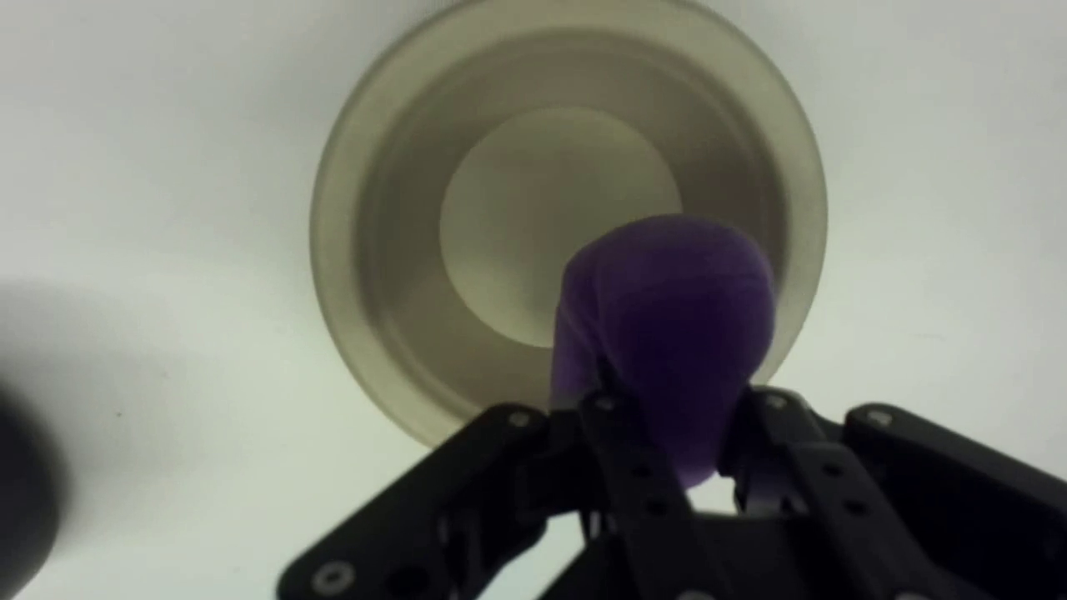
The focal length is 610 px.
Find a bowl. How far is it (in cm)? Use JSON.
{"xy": [553, 119], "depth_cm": 20.5}
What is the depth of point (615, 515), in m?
0.088
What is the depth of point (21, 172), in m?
0.206
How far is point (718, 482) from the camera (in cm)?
26.4
